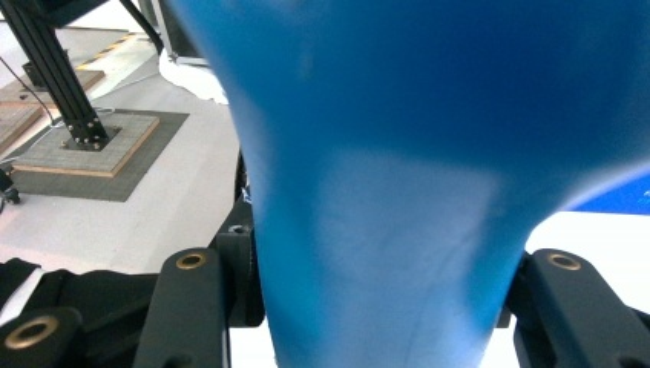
camera range gap the surface at (149, 157) over the surface at (83, 292):
3.3ft
distance from camera to the surface at (144, 91):
5.8ft
the surface at (321, 305) distance to camera:
0.2ft
the surface at (287, 282) z-depth:
0.2ft
